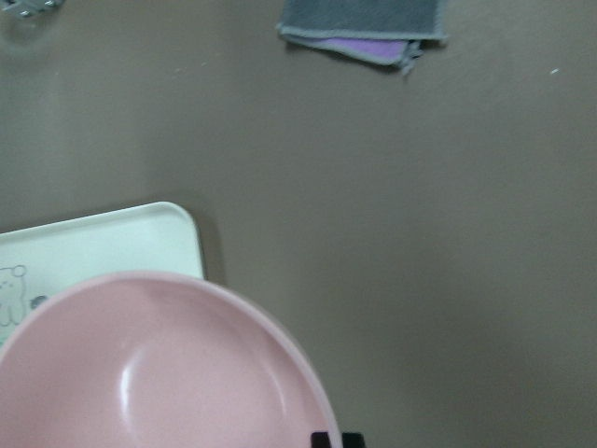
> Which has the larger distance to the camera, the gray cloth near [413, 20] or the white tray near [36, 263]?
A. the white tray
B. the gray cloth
A. the white tray
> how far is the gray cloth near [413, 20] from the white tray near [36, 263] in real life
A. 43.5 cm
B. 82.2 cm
A. 43.5 cm
